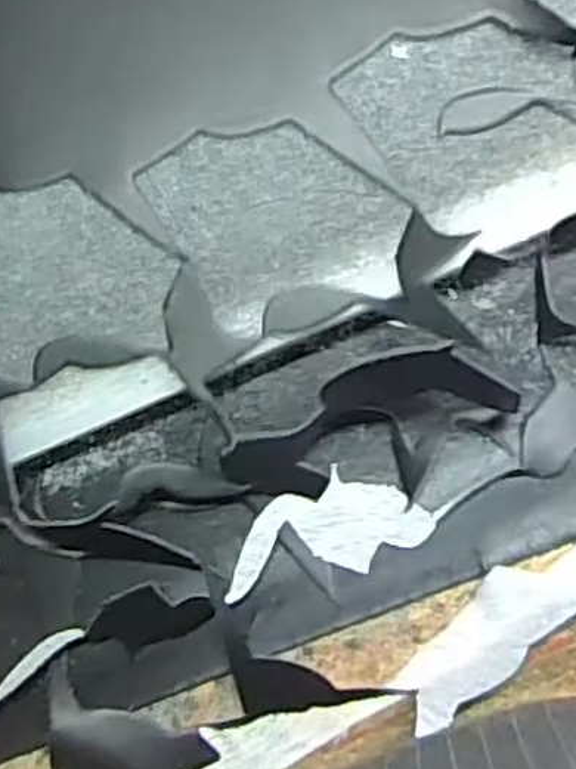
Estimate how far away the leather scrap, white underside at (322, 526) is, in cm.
45.8
